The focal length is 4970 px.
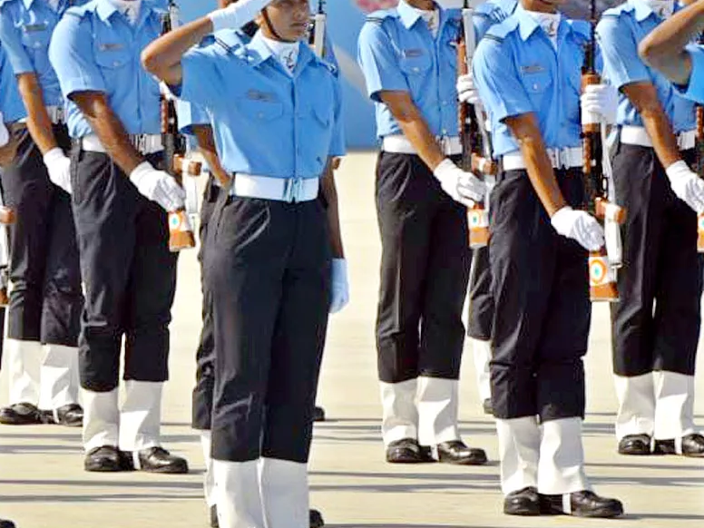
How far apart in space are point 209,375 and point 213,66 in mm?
2443

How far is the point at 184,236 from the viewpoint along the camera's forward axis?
21.1m

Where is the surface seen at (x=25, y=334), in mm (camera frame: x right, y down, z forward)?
(-1643, 354, 25004)

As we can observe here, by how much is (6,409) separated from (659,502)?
5.43 m

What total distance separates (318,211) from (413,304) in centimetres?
525

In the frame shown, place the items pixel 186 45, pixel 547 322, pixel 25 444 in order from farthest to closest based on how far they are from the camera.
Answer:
pixel 25 444, pixel 547 322, pixel 186 45

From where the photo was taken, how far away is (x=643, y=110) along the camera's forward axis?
21.8 metres

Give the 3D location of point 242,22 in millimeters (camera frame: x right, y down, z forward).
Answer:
(-369, -815, 16737)

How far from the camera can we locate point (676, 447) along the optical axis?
22.8 meters

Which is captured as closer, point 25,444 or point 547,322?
point 547,322

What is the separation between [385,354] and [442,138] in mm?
1042

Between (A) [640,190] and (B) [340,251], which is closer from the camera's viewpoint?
(B) [340,251]

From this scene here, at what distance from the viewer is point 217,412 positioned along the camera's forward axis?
17.3 metres

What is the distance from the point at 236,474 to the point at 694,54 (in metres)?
2.59

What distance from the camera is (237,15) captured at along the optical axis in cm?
1669

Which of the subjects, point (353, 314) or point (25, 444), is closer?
point (25, 444)

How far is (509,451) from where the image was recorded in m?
19.8

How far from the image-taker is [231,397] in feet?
56.4

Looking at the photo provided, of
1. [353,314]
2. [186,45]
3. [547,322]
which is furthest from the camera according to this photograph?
[353,314]

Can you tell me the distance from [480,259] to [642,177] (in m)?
1.67

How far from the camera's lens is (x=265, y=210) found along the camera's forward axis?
56.1ft

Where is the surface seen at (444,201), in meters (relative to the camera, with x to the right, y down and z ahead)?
(0.42, -0.28, 22.43)

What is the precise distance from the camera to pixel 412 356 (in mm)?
22719
